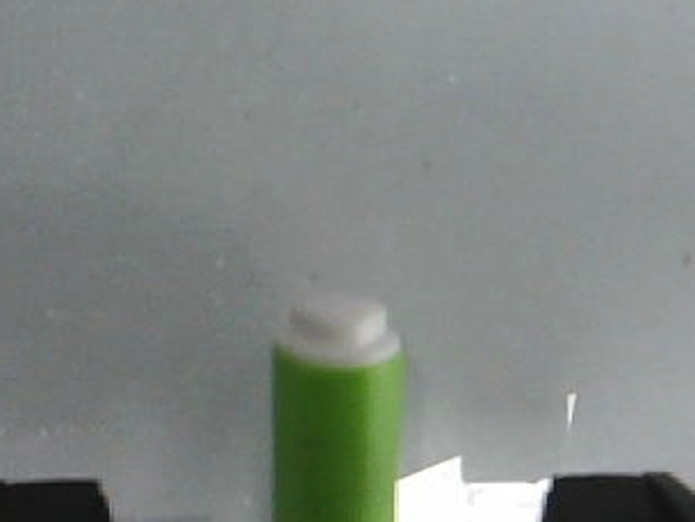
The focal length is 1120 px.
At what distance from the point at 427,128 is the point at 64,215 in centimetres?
4.7

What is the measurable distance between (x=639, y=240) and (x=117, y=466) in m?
0.075

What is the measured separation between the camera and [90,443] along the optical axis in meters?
0.148

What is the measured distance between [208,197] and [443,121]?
0.103ft

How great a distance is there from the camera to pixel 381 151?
0.471 feet

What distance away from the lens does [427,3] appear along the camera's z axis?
0.140 metres

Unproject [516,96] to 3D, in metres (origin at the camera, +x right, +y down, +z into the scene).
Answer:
(0.021, -0.021, 0.144)

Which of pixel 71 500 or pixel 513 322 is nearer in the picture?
pixel 71 500

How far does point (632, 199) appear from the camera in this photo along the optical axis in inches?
5.81

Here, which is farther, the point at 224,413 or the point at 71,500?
the point at 224,413

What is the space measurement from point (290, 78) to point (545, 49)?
0.106 ft

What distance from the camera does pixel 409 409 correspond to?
0.494 feet

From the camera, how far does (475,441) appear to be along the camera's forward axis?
152mm

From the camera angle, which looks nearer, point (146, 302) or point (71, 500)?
point (71, 500)

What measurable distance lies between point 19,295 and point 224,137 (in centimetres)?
3.3

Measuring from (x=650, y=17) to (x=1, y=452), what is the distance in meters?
0.101

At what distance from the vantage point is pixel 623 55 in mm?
144

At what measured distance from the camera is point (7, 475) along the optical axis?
0.148 metres

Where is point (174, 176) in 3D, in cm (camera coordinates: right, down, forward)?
(-2.2, -1.1, 14.2)

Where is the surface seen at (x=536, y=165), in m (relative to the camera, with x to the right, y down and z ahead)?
(0.024, -0.012, 0.146)

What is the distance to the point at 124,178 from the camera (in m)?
0.141
